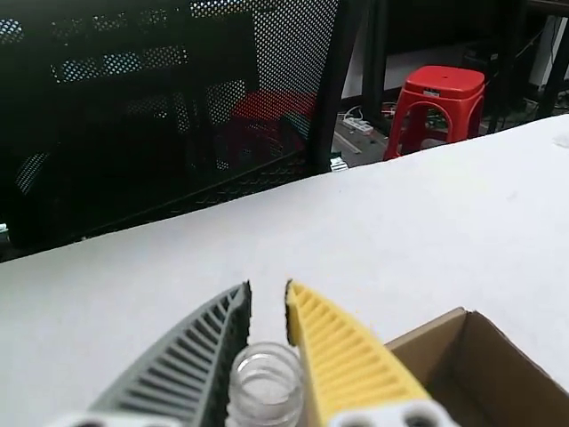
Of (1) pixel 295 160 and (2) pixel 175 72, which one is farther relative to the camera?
(1) pixel 295 160

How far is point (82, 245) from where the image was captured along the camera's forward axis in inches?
13.75

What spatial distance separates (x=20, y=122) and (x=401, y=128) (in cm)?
163.9

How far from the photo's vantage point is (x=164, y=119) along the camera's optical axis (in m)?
0.462

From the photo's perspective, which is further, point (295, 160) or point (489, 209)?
point (295, 160)

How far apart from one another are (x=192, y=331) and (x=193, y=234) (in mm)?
263

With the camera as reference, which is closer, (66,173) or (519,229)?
(519,229)

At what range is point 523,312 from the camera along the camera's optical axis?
0.274m

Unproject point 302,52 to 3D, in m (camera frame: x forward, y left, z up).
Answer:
(0.466, -0.020, 0.187)

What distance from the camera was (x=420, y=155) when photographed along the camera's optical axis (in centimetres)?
45.1

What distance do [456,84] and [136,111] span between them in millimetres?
1459

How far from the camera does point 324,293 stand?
0.294 m

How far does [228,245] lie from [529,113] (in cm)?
229.8

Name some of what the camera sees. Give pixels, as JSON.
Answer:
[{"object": "bottle", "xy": [264, 382]}]

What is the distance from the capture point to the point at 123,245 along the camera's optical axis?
346 mm

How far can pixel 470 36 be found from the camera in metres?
2.300

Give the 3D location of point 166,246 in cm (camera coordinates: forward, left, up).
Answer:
(34.3, 10.2, -2.8)

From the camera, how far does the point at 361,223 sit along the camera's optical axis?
0.357m
